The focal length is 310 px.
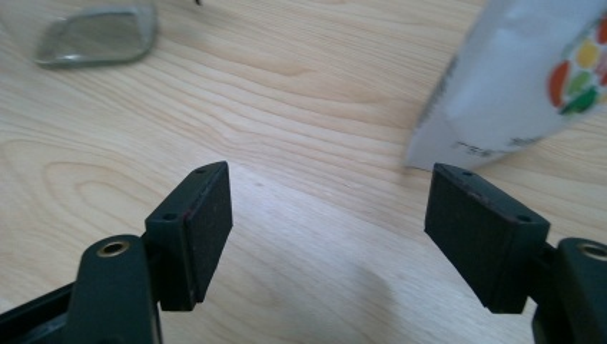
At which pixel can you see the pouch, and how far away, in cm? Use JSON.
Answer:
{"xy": [516, 92], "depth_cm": 11.1}

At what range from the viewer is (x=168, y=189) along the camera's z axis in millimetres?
140

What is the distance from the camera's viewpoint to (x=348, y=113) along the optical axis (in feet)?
0.58

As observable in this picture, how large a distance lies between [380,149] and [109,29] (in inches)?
7.94

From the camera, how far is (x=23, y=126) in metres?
0.16

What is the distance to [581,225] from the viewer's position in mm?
140

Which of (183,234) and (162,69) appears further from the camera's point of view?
(162,69)

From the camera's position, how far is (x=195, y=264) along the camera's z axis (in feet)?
0.23

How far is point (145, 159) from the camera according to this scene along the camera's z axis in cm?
15.0

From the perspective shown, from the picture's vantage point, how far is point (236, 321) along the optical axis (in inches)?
4.31

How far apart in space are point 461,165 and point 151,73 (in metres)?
0.18

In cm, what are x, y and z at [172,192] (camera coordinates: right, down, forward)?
(-3.2, 0.5, 7.7)

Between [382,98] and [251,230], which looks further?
[382,98]

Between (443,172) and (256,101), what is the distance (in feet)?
0.38

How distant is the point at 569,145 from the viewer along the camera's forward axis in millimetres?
169

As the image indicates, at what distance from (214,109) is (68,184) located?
7.7cm

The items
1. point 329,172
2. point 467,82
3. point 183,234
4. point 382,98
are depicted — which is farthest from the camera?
point 382,98

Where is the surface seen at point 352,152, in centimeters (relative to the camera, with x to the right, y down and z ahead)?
(2.5, -1.0, 15.9)
